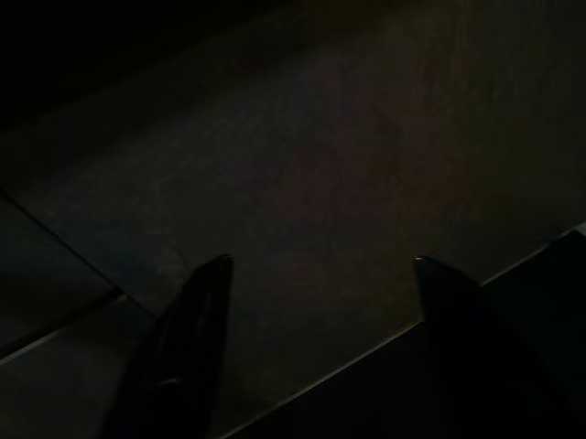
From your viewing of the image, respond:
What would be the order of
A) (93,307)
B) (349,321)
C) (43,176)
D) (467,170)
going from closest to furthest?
(43,176), (93,307), (467,170), (349,321)

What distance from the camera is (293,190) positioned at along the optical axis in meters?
0.385

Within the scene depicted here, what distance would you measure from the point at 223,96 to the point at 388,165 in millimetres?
212

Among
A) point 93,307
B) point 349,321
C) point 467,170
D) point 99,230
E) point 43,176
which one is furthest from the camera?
point 349,321

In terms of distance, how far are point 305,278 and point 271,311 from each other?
71 millimetres

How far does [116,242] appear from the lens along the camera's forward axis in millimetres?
334

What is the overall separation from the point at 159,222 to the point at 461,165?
0.373 meters

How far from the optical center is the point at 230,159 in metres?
0.329

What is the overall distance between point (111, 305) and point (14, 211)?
14.4 cm

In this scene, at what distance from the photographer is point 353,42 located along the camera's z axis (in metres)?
0.306

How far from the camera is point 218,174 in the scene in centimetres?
33.3

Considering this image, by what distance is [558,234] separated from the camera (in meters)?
0.824

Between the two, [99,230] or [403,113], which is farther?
[403,113]

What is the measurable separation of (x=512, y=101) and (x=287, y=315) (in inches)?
15.92

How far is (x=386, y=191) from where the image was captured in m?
0.450

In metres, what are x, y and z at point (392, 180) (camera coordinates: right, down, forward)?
(0.119, -0.040, 0.441)

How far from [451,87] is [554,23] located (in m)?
0.127

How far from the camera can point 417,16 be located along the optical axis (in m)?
0.316

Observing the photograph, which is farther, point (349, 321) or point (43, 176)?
point (349, 321)

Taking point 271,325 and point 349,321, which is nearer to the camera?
point 271,325

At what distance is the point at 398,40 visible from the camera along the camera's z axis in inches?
12.72

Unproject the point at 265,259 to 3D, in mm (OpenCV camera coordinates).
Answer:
(-31, 53, 438)

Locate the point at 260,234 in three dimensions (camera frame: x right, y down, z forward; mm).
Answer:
(-34, 22, 406)
